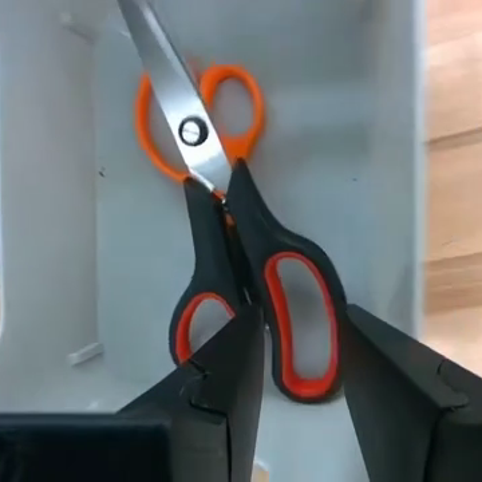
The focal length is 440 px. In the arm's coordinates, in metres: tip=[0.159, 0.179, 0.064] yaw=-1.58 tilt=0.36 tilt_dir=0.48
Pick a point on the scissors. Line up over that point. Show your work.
Scissors: pixel (253, 243)
Where the gripper would land: (318, 282)
Gap right in the image ≈ -0.021 m
Gap up in the image ≈ 0.018 m
Image right, in the arm's axes = (cos(yaw), sin(yaw)) = (cos(-1.58), sin(-1.58)) = (-0.009, -1.000)
Image up, in the arm's axes = (-sin(yaw), cos(yaw)) = (1.000, -0.009)
Move = gap right * image right + gap up * image up = -0.021 * (-0.009, -1.000) + 0.018 * (1.000, -0.009) = (0.018, 0.021) m
New position = tip + move = (0.159, 0.179) + (0.018, 0.021) = (0.177, 0.200) m
Length of the move = sqrt(0.018^2 + 0.021^2) = 0.028 m
Already lined up (within 0.02 m)? 0.028 >= 0.02, so no
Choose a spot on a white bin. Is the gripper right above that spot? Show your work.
White bin: pixel (93, 228)
Where the gripper would land: (318, 282)
Gap right in the image ≈ -0.103 m
Gap up in the image ≈ 0.024 m
Image right, in the arm's axes = (cos(yaw), sin(yaw)) = (cos(-1.58), sin(-1.58)) = (-0.009, -1.000)
Image up, in the arm's axes = (-sin(yaw), cos(yaw)) = (1.000, -0.009)
Move = gap right * image right + gap up * image up = -0.103 * (-0.009, -1.000) + 0.024 * (1.000, -0.009) = (0.025, 0.103) m
New position = tip + move = (0.159, 0.179) + (0.025, 0.103) = (0.184, 0.282) m
Length of the move = sqrt(0.025^2 + 0.103^2) = 0.106 m
Lined up (within 0.02 m)? 0.106 >= 0.02, so no
